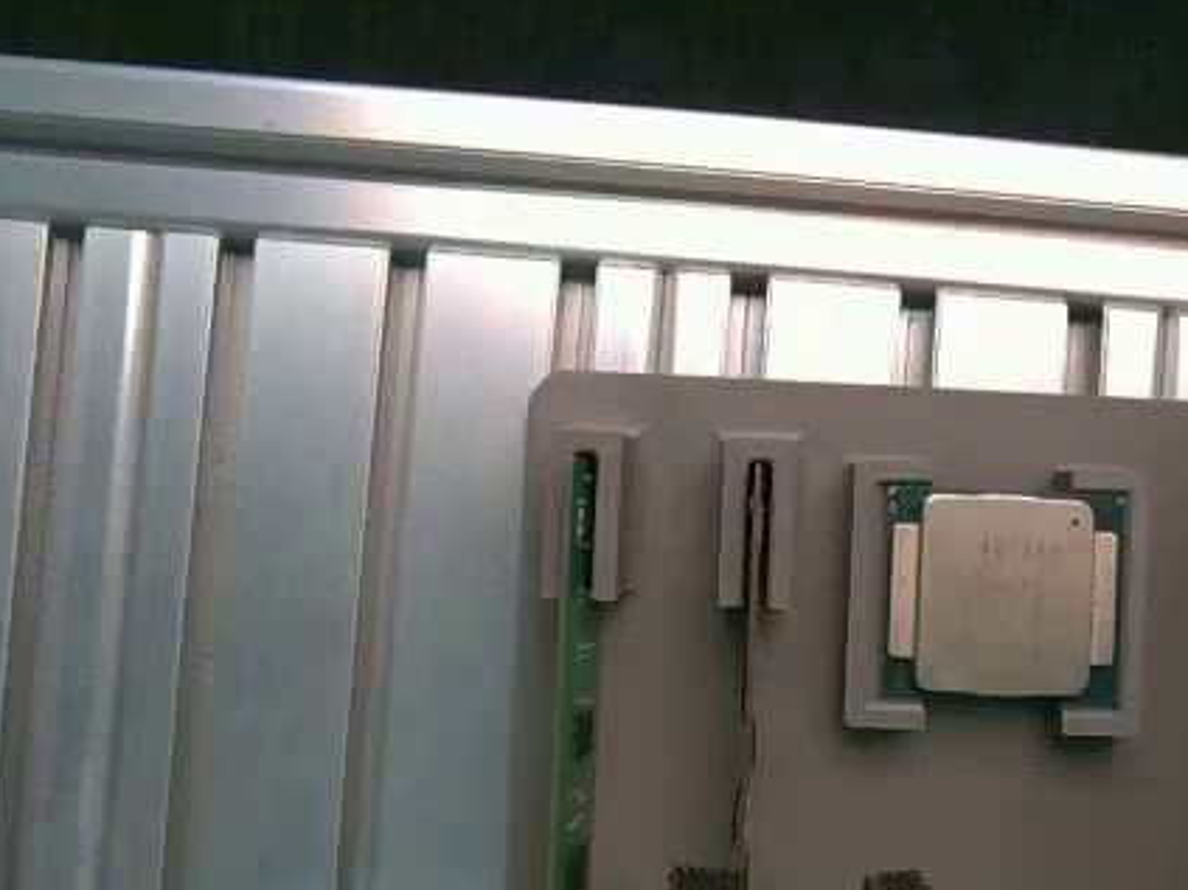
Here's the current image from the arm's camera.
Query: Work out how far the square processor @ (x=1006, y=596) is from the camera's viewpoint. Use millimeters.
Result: 237
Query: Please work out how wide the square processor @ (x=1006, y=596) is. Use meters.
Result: 0.037
